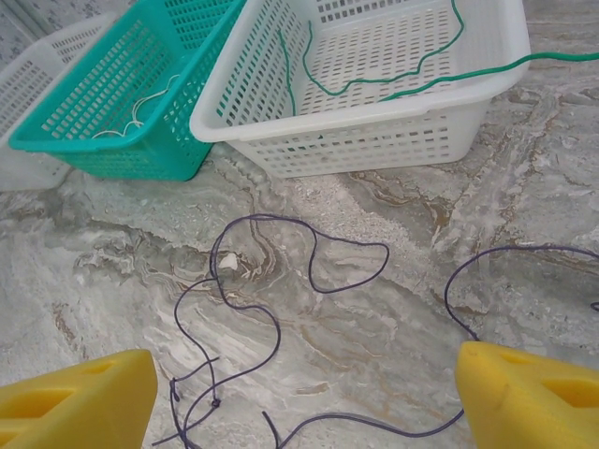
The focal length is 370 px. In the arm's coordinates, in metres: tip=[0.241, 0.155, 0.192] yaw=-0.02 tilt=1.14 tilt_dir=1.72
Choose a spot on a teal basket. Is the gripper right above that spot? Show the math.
Teal basket: at (104, 140)
Spot straight below the gripper: (409, 447)
Error right in the image ≈ -0.230 m
Error up in the image ≈ 0.265 m
Image right, in the arm's axes = (cos(yaw), sin(yaw)) = (cos(-0.02), sin(-0.02)) = (1.000, -0.020)
Image up, in the arm's axes = (-sin(yaw), cos(yaw)) = (0.020, 1.000)
Move = error right * image right + error up * image up = -0.230 * (1.000, -0.020) + 0.265 * (0.020, 1.000) = (-0.225, 0.270) m
Goal = tip + move = (0.241, 0.155) + (-0.225, 0.270) = (0.016, 0.425) m
Distance to move = sqrt((-0.225)^2 + 0.270^2) = 0.351 m
Lined up (within 0.02 m)? 0.351 >= 0.02, so no
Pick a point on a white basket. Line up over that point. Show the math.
White basket: at (374, 140)
Spot straight below the gripper: (409, 447)
Error right in the image ≈ 0.023 m (measured in the arm's xy plane; from this camera angle, the point appears left of the landing spot)
Error up in the image ≈ 0.203 m
Image right, in the arm's axes = (cos(yaw), sin(yaw)) = (cos(-0.02), sin(-0.02)) = (1.000, -0.020)
Image up, in the arm's axes = (-sin(yaw), cos(yaw)) = (0.020, 1.000)
Move = error right * image right + error up * image up = 0.023 * (1.000, -0.020) + 0.203 * (0.020, 1.000) = (0.027, 0.203) m
Goal = tip + move = (0.241, 0.155) + (0.027, 0.203) = (0.268, 0.358) m
Distance to move = sqrt(0.027^2 + 0.203^2) = 0.205 m
Lined up before moving (within 0.02 m)? 0.205 >= 0.02, so no
